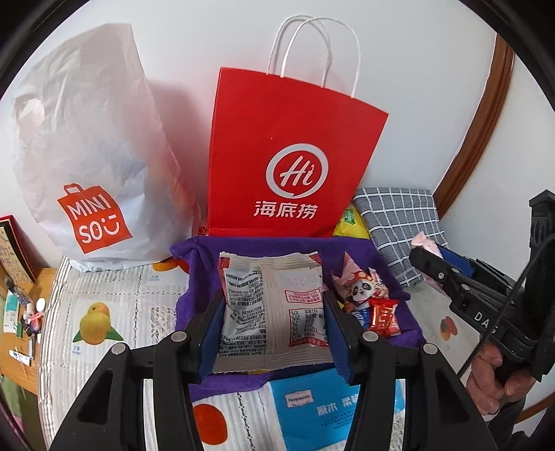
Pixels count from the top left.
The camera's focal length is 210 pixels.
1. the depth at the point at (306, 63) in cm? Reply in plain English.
About 23.9 cm from the camera.
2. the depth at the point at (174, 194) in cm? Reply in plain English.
About 25.4 cm from the camera.
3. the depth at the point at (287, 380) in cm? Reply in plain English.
About 17.4 cm from the camera.
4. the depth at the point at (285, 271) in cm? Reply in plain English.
About 12.0 cm from the camera.
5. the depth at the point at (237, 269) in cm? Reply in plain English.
About 11.9 cm from the camera.
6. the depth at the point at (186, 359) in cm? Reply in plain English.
About 6.6 cm from the camera.
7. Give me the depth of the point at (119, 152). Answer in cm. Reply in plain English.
I'd estimate 15.0 cm.
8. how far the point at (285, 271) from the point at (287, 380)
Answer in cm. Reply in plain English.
That's roughly 12.9 cm.
